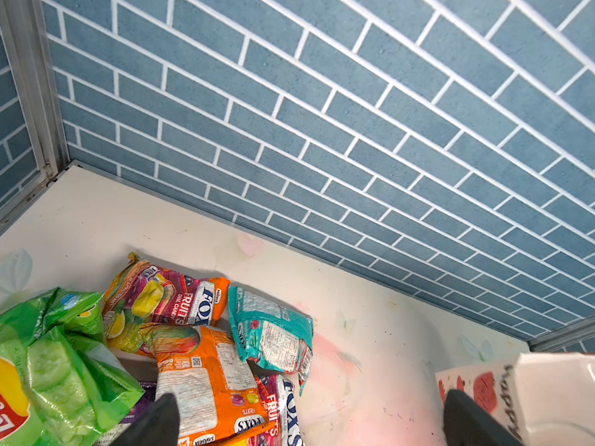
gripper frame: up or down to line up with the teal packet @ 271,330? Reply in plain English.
To aim directly at the teal packet @ 271,330, the end effector must shift, in its own frame, down.
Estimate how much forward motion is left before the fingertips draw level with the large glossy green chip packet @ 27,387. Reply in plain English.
Around 3.8 inches to go.
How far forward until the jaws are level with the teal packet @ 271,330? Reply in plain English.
Close to 9.5 inches.
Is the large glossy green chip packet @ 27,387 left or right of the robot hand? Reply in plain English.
The large glossy green chip packet @ 27,387? left.
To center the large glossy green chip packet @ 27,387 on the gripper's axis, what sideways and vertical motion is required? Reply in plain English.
The gripper should go 8.8 inches left and 4.5 inches down.
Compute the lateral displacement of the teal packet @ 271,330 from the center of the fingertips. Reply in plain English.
Estimate: 2.0 inches left.
